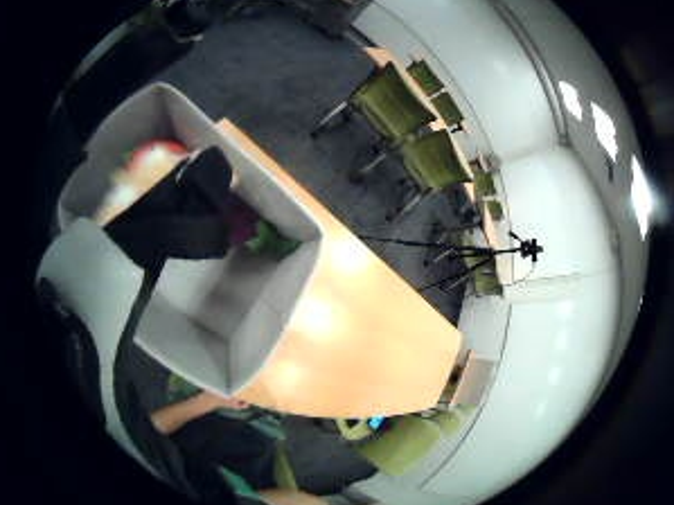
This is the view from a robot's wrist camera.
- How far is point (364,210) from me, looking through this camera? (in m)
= 1.372
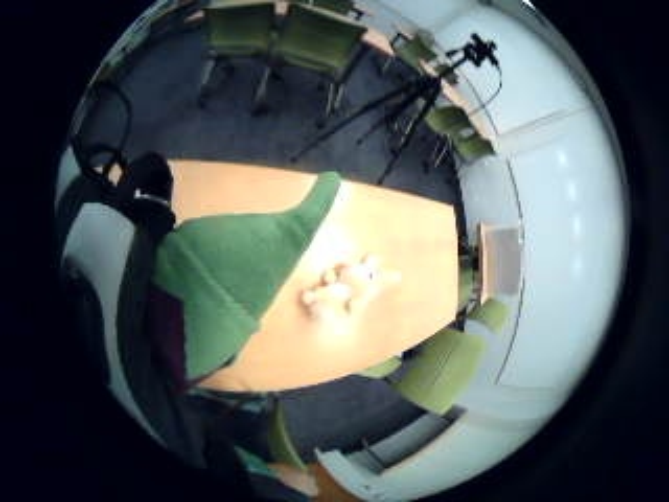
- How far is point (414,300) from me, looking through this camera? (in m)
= 0.410
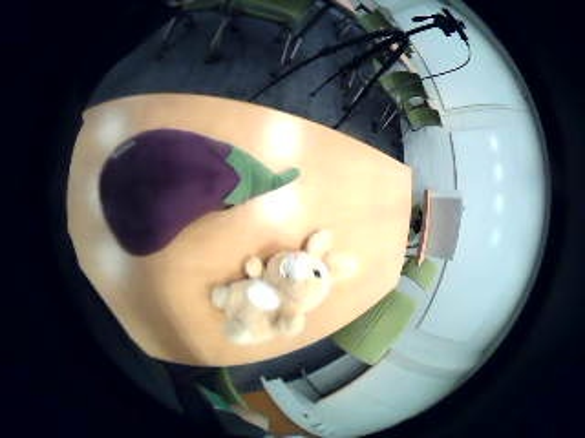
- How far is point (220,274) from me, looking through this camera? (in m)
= 0.140
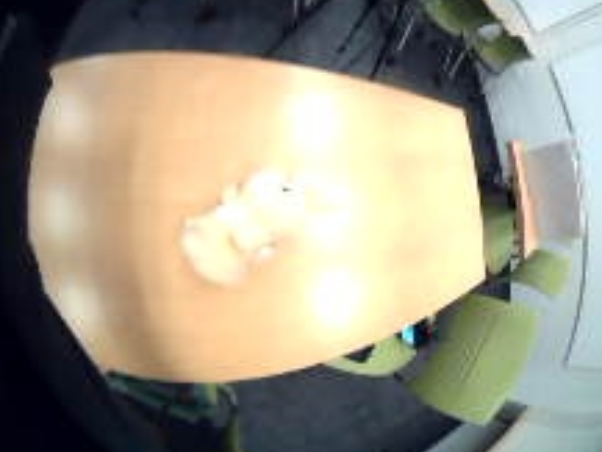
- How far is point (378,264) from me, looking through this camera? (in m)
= 0.322
